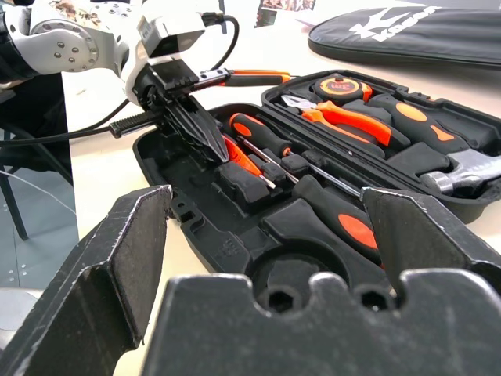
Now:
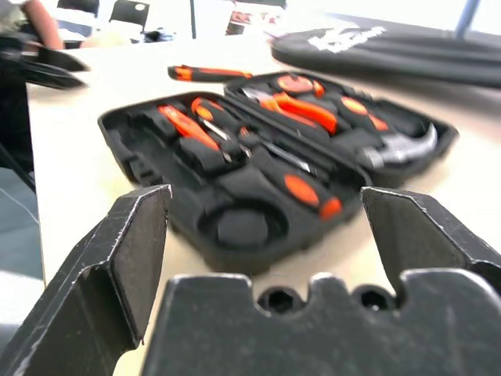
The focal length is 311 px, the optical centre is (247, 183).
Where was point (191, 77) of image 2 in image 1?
[226, 82]
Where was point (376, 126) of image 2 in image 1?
[440, 139]
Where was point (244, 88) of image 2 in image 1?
[284, 96]
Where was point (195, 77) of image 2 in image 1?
[230, 83]
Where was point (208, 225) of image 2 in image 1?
[256, 277]
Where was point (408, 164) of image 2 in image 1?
[483, 189]
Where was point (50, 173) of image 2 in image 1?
[89, 205]
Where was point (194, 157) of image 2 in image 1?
[235, 187]
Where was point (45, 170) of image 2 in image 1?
[85, 202]
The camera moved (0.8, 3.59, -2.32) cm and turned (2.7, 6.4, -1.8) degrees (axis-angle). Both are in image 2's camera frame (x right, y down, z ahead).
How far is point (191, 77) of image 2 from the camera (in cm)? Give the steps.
In image 1: (226, 82)
Lens distortion: small
With the camera's turn undone = (226, 82) rotated by (-2.7, -6.4, 1.8) degrees = (194, 96)
Parallax in y = 96 − 77 = 19 px
Pixels from centre = 96 − 183 = -87 px
Depth = (focal length × move down − pixels from centre × move ahead) ÷ parallax = (311 × 3.59 − (-87) × (-2.32)) ÷ 19 = (1116.49 − 201.84) ÷ 19 = 914.65 ÷ 19 = 48.1 cm
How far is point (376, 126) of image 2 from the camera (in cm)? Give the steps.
In image 1: (440, 139)
Lens distortion: small
With the camera's turn undone = (440, 139) rotated by (-2.7, -6.4, 1.8) degrees = (395, 161)
Parallax in y = 161 − 126 = 35 px
Pixels from centre = 161 − 183 = -22 px
Depth = (focal length × move down − pixels from centre × move ahead) ÷ parallax = (311 × 3.59 − (-22) × (-2.32)) ÷ 35 = (1116.49 − 51.04) ÷ 35 = 1065.45 ÷ 35 = 30.4 cm
